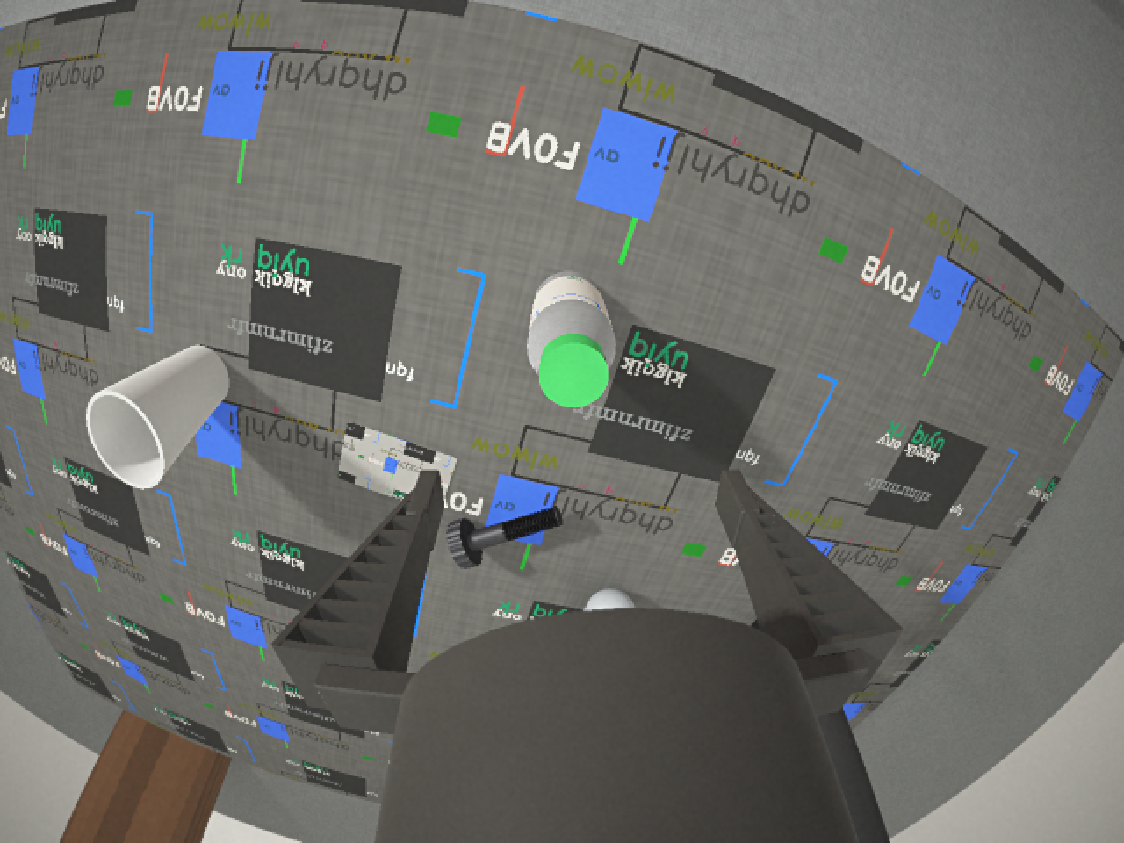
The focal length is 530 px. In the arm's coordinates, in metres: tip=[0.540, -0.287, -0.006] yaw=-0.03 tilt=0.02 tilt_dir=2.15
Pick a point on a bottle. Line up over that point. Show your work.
Bottle: at (571, 339)
Spot straight below the gripper: (574, 378)
Offset right in the picture ~ -0.001 m
Offset up in the picture ~ 0.016 m
Picture right, in the arm's axes = (cos(yaw), sin(yaw)) = (cos(-0.03), sin(-0.03)) = (1.000, -0.030)
Picture up, in the arm's axes = (-sin(yaw), cos(yaw)) = (0.030, 1.000)
Move = offset right * picture right + offset up * picture up = -0.001 * (1.000, -0.030) + 0.016 * (0.030, 1.000) = (-0.001, 0.016) m
Target = tip + move = (0.540, -0.287) + (-0.001, 0.016) = (0.539, -0.271) m
Length of the move = sqrt((-0.001)**2 + 0.016**2) = 0.016 m
Lined up to begin with (within 0.02 m)? 0.016 < 0.02, so yes
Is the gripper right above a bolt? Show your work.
Bolt: at (473, 541)
Spot straight below the gripper: (574, 378)
Offset right in the picture ~ -0.067 m
Offset up in the picture ~ -0.170 m
Picture right, in the arm's axes = (cos(yaw), sin(yaw)) = (cos(-0.03), sin(-0.03)) = (1.000, -0.030)
Picture up, in the arm's axes = (-sin(yaw), cos(yaw)) = (0.030, 1.000)
Move = offset right * picture right + offset up * picture up = -0.067 * (1.000, -0.030) + (-0.170) * (0.030, 1.000) = (-0.072, -0.168) m
Target = tip + move = (0.540, -0.287) + (-0.072, -0.168) = (0.468, -0.455) m
Length of the move = sqrt((-0.072)**2 + (-0.168)**2) = 0.183 m
Lined up (within 0.02 m)? 0.183 >= 0.02, so no
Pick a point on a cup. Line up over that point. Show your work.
Cup: at (167, 410)
Spot straight below the gripper: (574, 378)
Offset right in the picture ~ -0.249 m
Offset up in the picture ~ -0.032 m
Picture right, in the arm's axes = (cos(yaw), sin(yaw)) = (cos(-0.03), sin(-0.03)) = (1.000, -0.030)
Picture up, in the arm's axes = (-sin(yaw), cos(yaw)) = (0.030, 1.000)
Move = offset right * picture right + offset up * picture up = -0.249 * (1.000, -0.030) + (-0.032) * (0.030, 1.000) = (-0.250, -0.025) m
Target = tip + move = (0.540, -0.287) + (-0.250, -0.025) = (0.290, -0.312) m
Length of the move = sqrt((-0.250)**2 + (-0.025)**2) = 0.251 m
Lined up to begin with (within 0.02 m)? 0.251 >= 0.02, so no
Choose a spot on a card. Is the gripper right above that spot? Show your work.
Card: at (389, 462)
Spot straight below the gripper: (574, 378)
Offset right in the picture ~ -0.132 m
Offset up in the picture ~ -0.118 m
Picture right, in the arm's axes = (cos(yaw), sin(yaw)) = (cos(-0.03), sin(-0.03)) = (1.000, -0.030)
Picture up, in the arm's axes = (-sin(yaw), cos(yaw)) = (0.030, 1.000)
Move = offset right * picture right + offset up * picture up = -0.132 * (1.000, -0.030) + (-0.118) * (0.030, 1.000) = (-0.136, -0.114) m
Target = tip + move = (0.540, -0.287) + (-0.136, -0.114) = (0.404, -0.401) m
Length of the move = sqrt((-0.136)**2 + (-0.114)**2) = 0.177 m
Lined up (within 0.02 m)? 0.177 >= 0.02, so no
